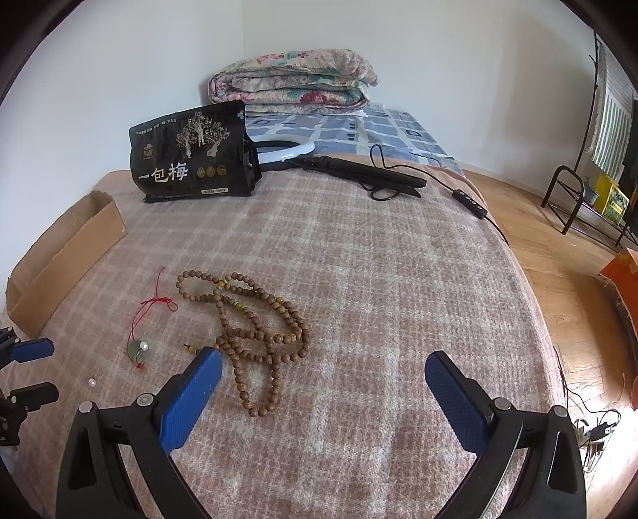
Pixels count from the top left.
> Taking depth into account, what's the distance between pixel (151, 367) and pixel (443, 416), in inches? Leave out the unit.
9.4
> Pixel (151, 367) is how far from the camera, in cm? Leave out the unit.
16.5
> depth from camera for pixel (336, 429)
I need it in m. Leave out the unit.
0.144
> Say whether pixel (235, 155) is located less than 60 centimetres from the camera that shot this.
Yes.
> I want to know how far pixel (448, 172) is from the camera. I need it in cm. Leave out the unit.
45.1
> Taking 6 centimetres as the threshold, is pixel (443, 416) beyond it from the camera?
Yes.
